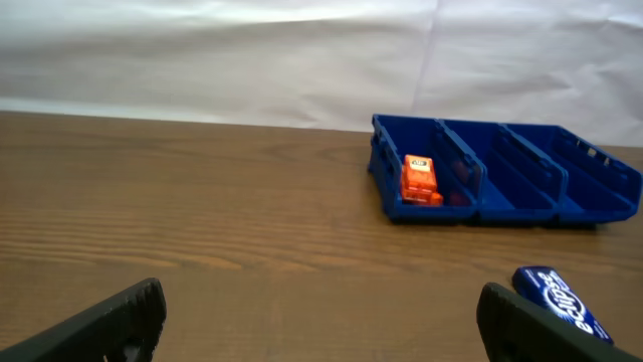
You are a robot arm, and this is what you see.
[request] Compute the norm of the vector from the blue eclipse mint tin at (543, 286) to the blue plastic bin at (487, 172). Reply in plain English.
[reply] The distance separating the blue eclipse mint tin at (543, 286) and the blue plastic bin at (487, 172) is roughly 24.5 cm.
